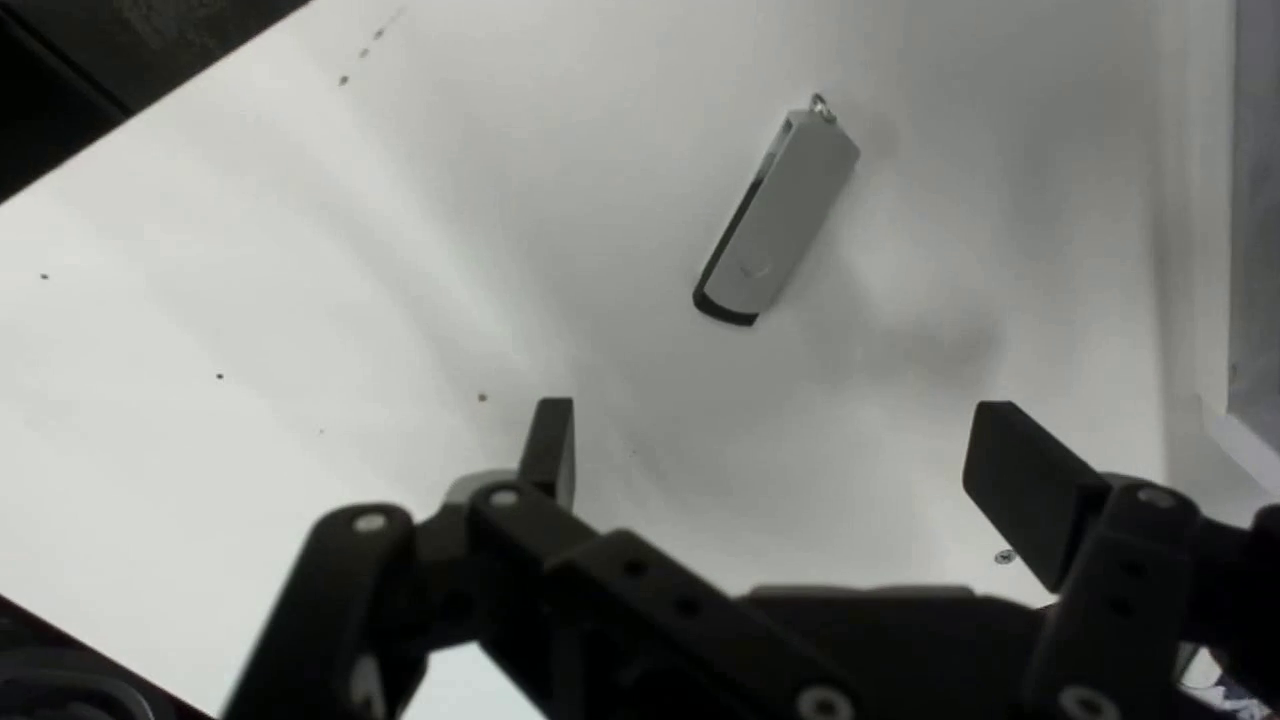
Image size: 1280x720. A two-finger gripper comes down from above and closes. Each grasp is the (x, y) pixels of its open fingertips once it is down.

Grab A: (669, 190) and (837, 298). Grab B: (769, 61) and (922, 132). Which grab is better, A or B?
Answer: A

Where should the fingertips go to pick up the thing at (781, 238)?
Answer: [[697, 191], [842, 257]]

